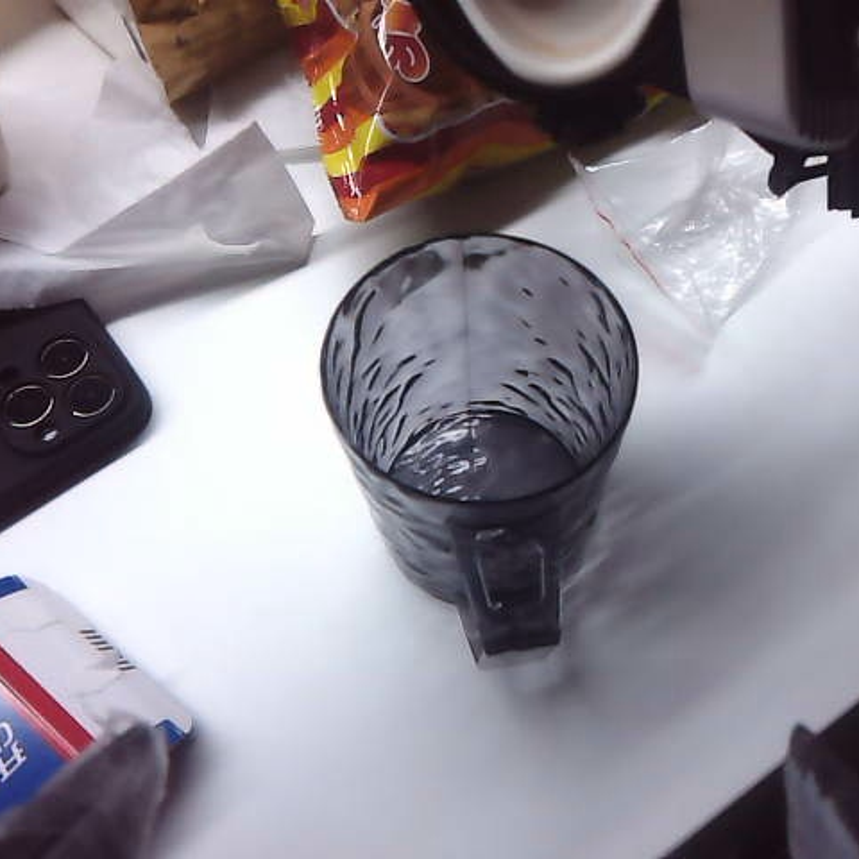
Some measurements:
3 cm of clearance, enough for the cup?
A: No
B: Yes
Answer: A
Give me the depth of the cup.
A: 46 cm
B: 28 cm
C: 76 cm
Answer: B
Compute the norm of the vector from the cup at (478, 403) to the black phone at (36, 412).
A: 27 cm
B: 5 cm
C: 8 cm
D: 15 cm
Answer: D
